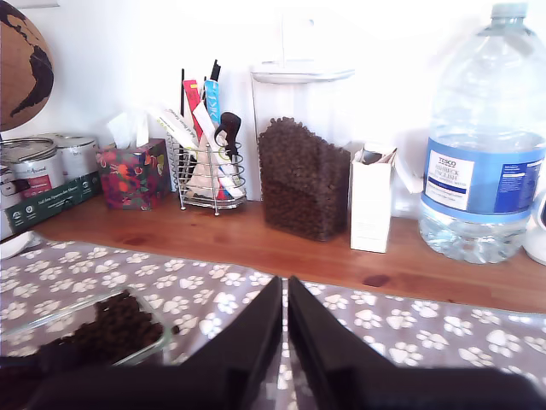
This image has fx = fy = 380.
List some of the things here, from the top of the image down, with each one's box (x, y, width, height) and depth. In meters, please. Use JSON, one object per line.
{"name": "brown globe", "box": [0, 0, 54, 132], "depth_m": 0.622}
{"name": "large plastic water bottle", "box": [419, 3, 127, 260], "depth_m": 0.503}
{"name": "clear container", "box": [252, 61, 102, 180], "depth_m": 0.619}
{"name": "metal tin can", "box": [40, 134, 58, 47], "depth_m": 0.809}
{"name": "metal wire basket", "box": [167, 136, 80, 80], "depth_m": 0.766}
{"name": "metal tin can", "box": [0, 137, 65, 61], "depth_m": 0.721}
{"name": "floral tissue box", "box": [96, 139, 75, 71], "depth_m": 0.764}
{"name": "white cardboard box", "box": [351, 144, 43, 109], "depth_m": 0.574}
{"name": "metal tin can", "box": [0, 165, 21, 45], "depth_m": 0.688}
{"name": "green box", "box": [3, 172, 99, 62], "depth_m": 0.732}
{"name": "patterned gray tablecloth", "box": [0, 241, 546, 169], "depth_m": 0.511}
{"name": "clear container", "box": [2, 288, 169, 78], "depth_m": 0.485}

